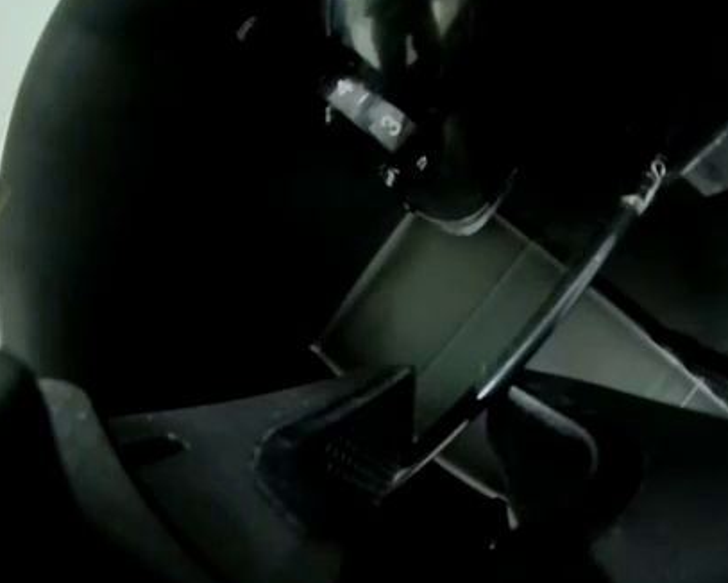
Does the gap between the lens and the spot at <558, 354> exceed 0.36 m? no
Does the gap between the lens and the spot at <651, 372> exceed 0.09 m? yes
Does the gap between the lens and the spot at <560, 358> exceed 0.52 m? no
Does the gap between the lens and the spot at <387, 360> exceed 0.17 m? yes
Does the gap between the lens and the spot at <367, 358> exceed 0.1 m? yes
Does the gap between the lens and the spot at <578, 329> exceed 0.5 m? no
